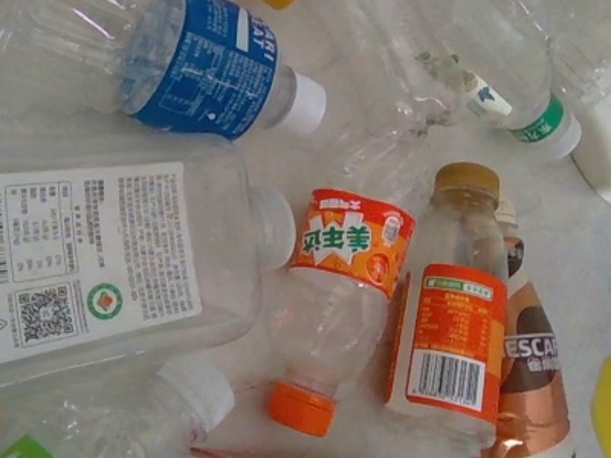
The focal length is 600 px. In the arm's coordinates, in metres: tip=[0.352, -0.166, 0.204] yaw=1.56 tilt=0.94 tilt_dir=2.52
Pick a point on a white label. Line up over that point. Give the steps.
White label: at (63, 258)
Spot straight below the gripper: (40, 357)
Error right in the picture ≈ 0.005 m
Error up in the picture ≈ 0.032 m
Picture right, in the arm's axes = (cos(yaw), sin(yaw)) = (cos(1.56), sin(1.56)) = (0.011, 1.000)
Picture up, in the arm's axes = (-sin(yaw), cos(yaw)) = (-1.000, 0.011)
Move = error right × picture right + error up × picture up = 0.005 × (0.011, 1.000) + 0.032 × (-1.000, 0.011) = (-0.032, 0.005) m
New position = tip + move = (0.352, -0.166) + (-0.032, 0.005) = (0.320, -0.161) m
Distance to move = √((-0.032)² + 0.005²) = 0.032 m
Lined up already (within 0.02 m)? 0.032 ≥ 0.02, so no
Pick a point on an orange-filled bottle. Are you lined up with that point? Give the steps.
Orange-filled bottle: at (443, 380)
Spot straight below the gripper: (40, 357)
Error right in the picture ≈ 0.196 m
Error up in the picture ≈ -0.018 m
Picture right, in the arm's axes = (cos(yaw), sin(yaw)) = (cos(1.56), sin(1.56)) = (0.011, 1.000)
Picture up, in the arm's axes = (-sin(yaw), cos(yaw)) = (-1.000, 0.011)
Move = error right × picture right + error up × picture up = 0.196 × (0.011, 1.000) + (-0.018) × (-1.000, 0.011) = (0.020, 0.196) m
New position = tip + move = (0.352, -0.166) + (0.020, 0.196) = (0.372, 0.030) m
Distance to move = √(0.020² + 0.196²) = 0.197 m
Lined up (within 0.02 m)? 0.197 ≥ 0.02, so no
